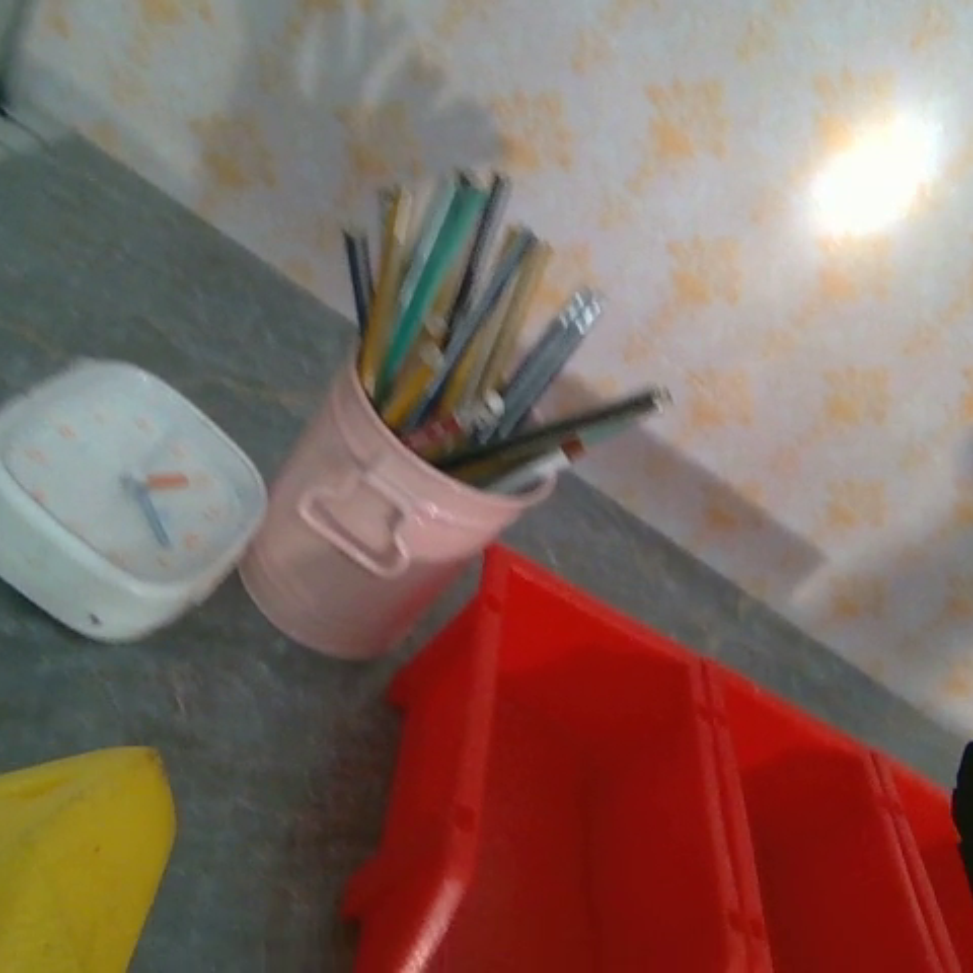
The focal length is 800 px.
**Give the 3D distance separating the white clock @ (102, 495) and the pink cup @ (345, 548).**
Somewhere around 0.088 meters.

**Quick check: the white clock @ (102, 495) wider than 0.2 meters? Reply YES or NO.**
NO

**Guess how far the white clock @ (102, 495) is from the lens.**
0.285 meters from the camera.

**Let me know the depth of the pink cup @ (345, 548).**
Roughly 0.298 meters from the viewpoint.

